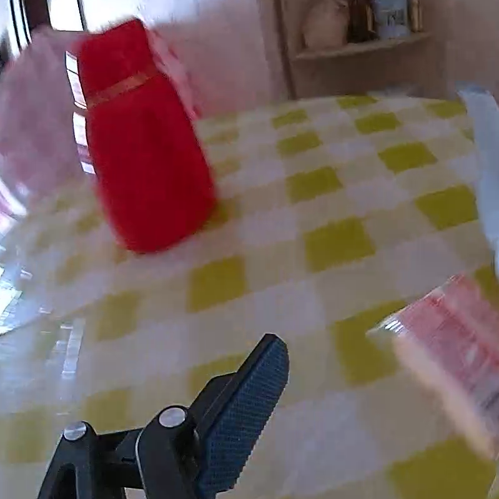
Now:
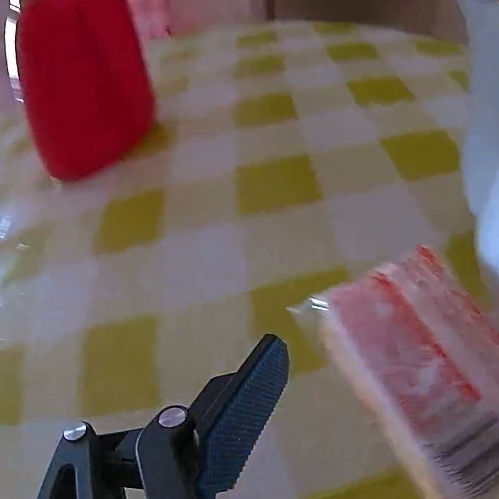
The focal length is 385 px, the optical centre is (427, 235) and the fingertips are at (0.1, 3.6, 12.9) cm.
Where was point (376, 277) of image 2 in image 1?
[429, 298]
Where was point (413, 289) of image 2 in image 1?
[455, 302]
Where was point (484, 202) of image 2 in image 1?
[497, 240]
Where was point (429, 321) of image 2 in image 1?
[468, 321]
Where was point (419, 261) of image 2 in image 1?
[458, 284]
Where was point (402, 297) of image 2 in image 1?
[448, 309]
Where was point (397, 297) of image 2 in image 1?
[445, 309]
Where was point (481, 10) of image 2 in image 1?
[475, 99]
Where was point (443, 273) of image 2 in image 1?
[475, 290]
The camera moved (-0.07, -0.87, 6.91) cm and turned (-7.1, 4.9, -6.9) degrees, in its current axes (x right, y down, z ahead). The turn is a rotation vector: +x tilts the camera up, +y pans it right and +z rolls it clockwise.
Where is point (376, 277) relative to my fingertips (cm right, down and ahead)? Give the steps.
Same point in image 1: (429, 298)
Lens distortion: small
Corrected for the turn = (429, 298) rotated by (7.1, -4.9, 6.9) degrees = (392, 248)
Parallax in y = 248 - 277 = -29 px
Pixels from centre = 248 - 235 = 13 px
Depth = (focal length × move down - pixels from centre × move ahead) / parallax = (385 × (-0.87) - 13 × 6.91) / (-29) = (-334.95 - 89.83) / (-29) = -424.78 / (-29) = 14.6 cm
Right of the camera = (x - centre x) × depth / focal length = (376 - 427) × 14.6 / 385 = -1.9 cm
Down from the camera = (y - centre y) × depth / focal length = (277 - 235) × 14.6 / 385 = 1.6 cm
Offset = (right, down, depth) - fingertips = (-1.9, 1.6, 14.6) - (0.1, 3.6, 12.9) = (-2.0, -2.0, 1.7) cm
Between the fingers? no
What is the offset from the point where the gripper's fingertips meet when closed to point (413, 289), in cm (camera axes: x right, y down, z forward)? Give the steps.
Same point in image 1: (455, 302)
Lens distortion: small
Corrected for the turn = (455, 302) rotated by (7.1, -4.9, 6.9) degrees = (417, 255)
Parallax in y = 255 - 289 = -34 px
Pixels from centre = 255 - 235 = 20 px
Depth = (focal length × move down - pixels from centre × move ahead) / parallax = (385 × (-0.87) - 20 × 6.91) / (-34) = (-334.95 - 138.2) / (-34) = -473.15 / (-34) = 13.9 cm
Right of the camera = (x - centre x) × depth / focal length = (413 - 427) × 13.9 / 385 = -0.5 cm
Down from the camera = (y - centre y) × depth / focal length = (289 - 235) × 13.9 / 385 = 1.9 cm
Offset = (right, down, depth) - fingertips = (-0.5, 1.9, 13.9) - (0.1, 3.6, 12.9) = (-0.6, -1.7, 1.0) cm
Between the fingers? maybe
